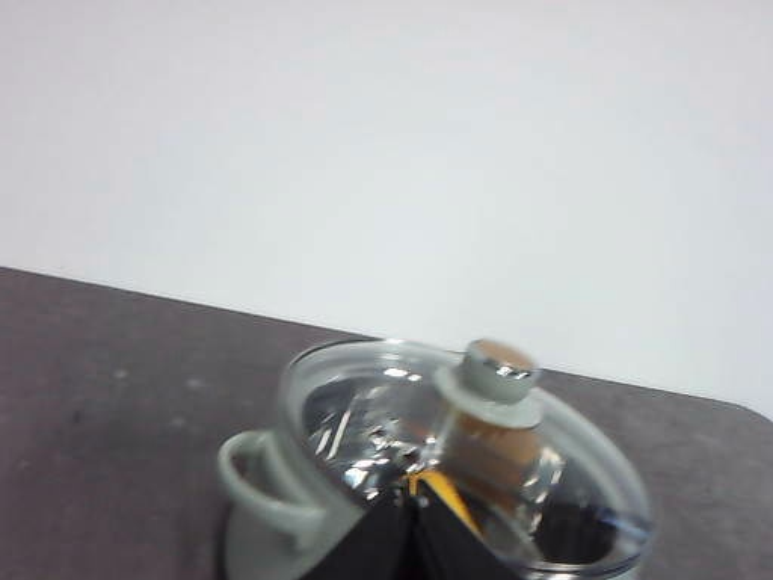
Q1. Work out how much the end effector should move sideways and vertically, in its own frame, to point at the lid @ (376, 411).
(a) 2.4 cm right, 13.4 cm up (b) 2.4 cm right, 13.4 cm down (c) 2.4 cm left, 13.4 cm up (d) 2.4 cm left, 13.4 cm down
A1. (d)

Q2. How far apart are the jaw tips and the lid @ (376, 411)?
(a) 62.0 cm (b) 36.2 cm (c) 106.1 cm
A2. (b)

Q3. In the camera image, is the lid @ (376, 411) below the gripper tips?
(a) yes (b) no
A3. (b)

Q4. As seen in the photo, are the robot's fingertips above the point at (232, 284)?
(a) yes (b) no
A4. (b)

